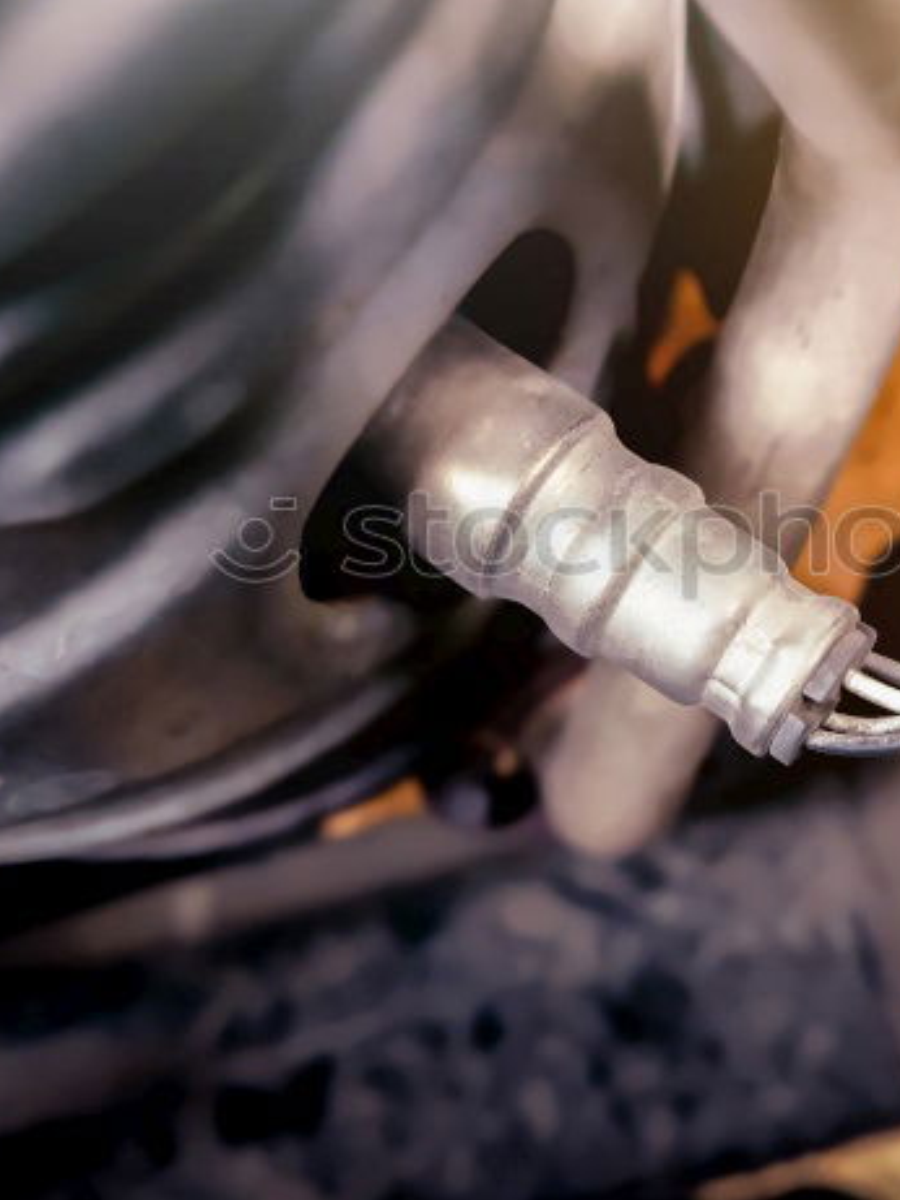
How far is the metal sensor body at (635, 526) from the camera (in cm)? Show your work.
Opposite edges: (384, 403), (835, 706)
True size ≈ 4.5 cm
Apparent size = √((835 - 384)² + (706 - 403)²) = 543 px
Focal length ≈ 1870 px
Distance from the camera = focal length · true size / apparent size = 1870 · 4.5 / 543 = 15.5 cm
